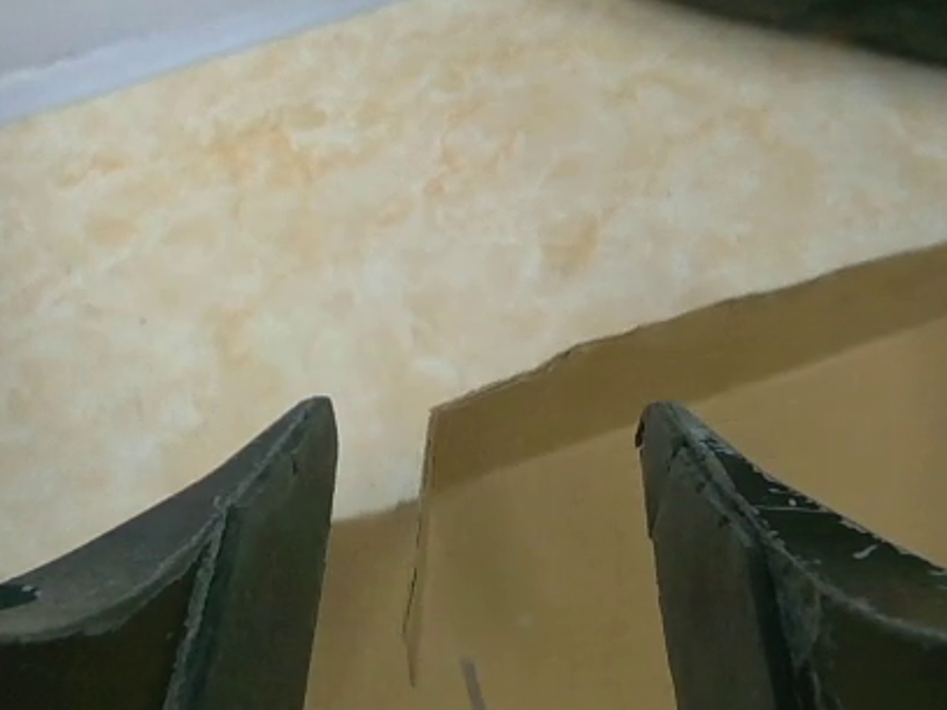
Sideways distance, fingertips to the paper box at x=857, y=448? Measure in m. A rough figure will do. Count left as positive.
-0.13
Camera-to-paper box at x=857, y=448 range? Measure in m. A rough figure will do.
0.33
